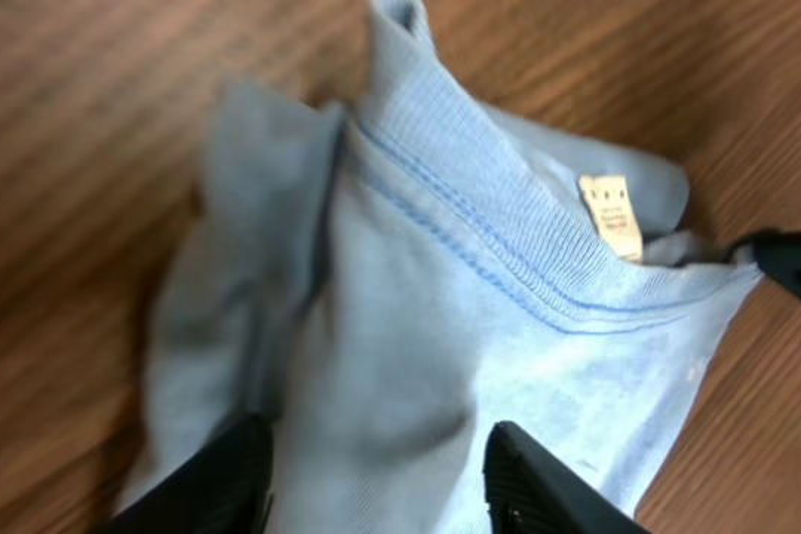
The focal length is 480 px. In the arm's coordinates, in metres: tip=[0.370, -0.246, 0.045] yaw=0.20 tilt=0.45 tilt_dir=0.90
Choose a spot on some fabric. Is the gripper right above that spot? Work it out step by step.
Fabric: at (402, 304)
Where the gripper would land: (320, 356)
Offset right in the picture ~ 0.024 m
Offset up in the picture ~ 0.013 m
Picture right, in the arm's axes = (cos(yaw), sin(yaw)) = (cos(0.20), sin(0.20)) = (0.980, 0.199)
Picture up, in the arm's axes = (-sin(yaw), cos(yaw)) = (-0.199, 0.980)
Move = offset right * picture right + offset up * picture up = 0.024 * (0.980, 0.199) + 0.013 * (-0.199, 0.980) = (0.021, 0.018) m
Target = tip + move = (0.370, -0.246) + (0.021, 0.018) = (0.391, -0.228) m
Distance to move = sqrt(0.021**2 + 0.018**2) = 0.028 m
Lined up (within 0.02 m)? 0.028 >= 0.02, so no
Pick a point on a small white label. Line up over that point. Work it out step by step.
Small white label: at (604, 187)
Where the gripper would land: (320, 356)
Offset right in the picture ~ 0.101 m
Offset up in the picture ~ 0.049 m
Picture right, in the arm's axes = (cos(yaw), sin(yaw)) = (cos(0.20), sin(0.20)) = (0.980, 0.199)
Picture up, in the arm's axes = (-sin(yaw), cos(yaw)) = (-0.199, 0.980)
Move = offset right * picture right + offset up * picture up = 0.101 * (0.980, 0.199) + 0.049 * (-0.199, 0.980) = (0.089, 0.068) m
Target = tip + move = (0.370, -0.246) + (0.089, 0.068) = (0.459, -0.178) m
Distance to move = sqrt(0.089**2 + 0.068**2) = 0.112 m
Lined up already (within 0.02 m)? 0.112 >= 0.02, so no
